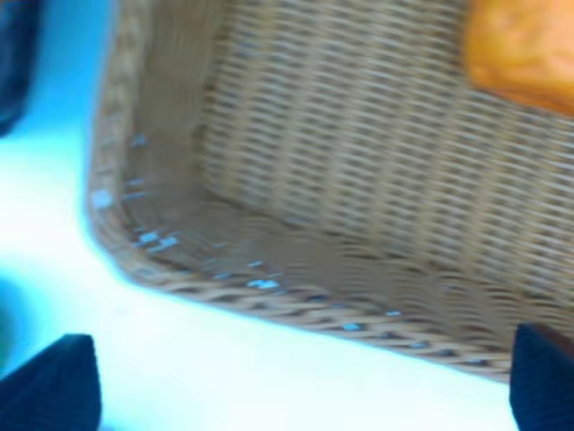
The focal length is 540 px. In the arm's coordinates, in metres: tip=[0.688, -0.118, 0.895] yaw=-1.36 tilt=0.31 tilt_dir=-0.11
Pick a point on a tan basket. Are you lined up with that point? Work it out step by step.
Tan basket: pixel (303, 168)
Spot straight below the gripper: (271, 266)
Offset right in the picture ≈ 0.020 m
Offset up in the picture ≈ 0.041 m
Picture right, in the arm's axes = (cos(yaw), sin(yaw)) = (cos(-1.36), sin(-1.36)) = (0.209, -0.978)
Picture up, in the arm's axes = (-sin(yaw), cos(yaw)) = (0.978, 0.209)
Move = offset right × picture right + offset up × picture up = 0.020 × (0.209, -0.978) + 0.041 × (0.978, 0.209) = (0.044, -0.011) m
Goal = tip + move = (0.688, -0.118) + (0.044, -0.011) = (0.732, -0.129) m
Distance to move = √(0.044² + (-0.011)²) = 0.045 m
Lined up (within 0.02 m)? 0.045 ≥ 0.02, so no
